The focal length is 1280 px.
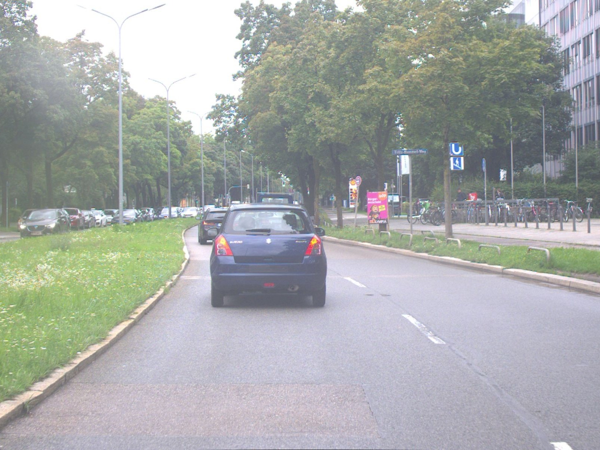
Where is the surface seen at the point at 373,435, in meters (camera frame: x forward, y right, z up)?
(8.58, 0.49, -1.40)

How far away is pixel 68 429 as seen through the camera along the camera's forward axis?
28.6 feet

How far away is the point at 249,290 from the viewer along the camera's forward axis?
57.6 feet

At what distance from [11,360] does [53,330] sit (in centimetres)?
321

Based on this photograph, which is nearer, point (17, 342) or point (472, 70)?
point (17, 342)

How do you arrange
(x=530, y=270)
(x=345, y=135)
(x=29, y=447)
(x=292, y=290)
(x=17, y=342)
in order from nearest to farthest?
1. (x=29, y=447)
2. (x=17, y=342)
3. (x=292, y=290)
4. (x=530, y=270)
5. (x=345, y=135)

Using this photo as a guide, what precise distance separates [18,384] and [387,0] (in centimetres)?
4013

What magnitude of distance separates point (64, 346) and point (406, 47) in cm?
2858

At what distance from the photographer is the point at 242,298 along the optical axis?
58.3 ft

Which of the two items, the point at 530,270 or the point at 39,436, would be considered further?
the point at 530,270

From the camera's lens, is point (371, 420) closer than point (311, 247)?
Yes

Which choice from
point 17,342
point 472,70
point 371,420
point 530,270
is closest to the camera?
point 371,420

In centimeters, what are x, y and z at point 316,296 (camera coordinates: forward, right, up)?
(1814, 23, -101)

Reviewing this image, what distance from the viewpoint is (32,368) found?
1047cm

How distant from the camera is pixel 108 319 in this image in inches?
577

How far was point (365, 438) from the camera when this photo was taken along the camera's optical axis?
852cm

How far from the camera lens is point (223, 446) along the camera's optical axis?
8.09 m

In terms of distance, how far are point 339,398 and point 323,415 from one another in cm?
104

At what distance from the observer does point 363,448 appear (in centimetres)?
801

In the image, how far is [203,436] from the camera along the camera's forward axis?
8.41 metres

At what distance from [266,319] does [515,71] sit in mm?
21980

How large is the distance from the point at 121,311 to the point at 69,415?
6.14 meters

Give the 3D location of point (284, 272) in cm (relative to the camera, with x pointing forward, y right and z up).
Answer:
(1749, -21, -64)
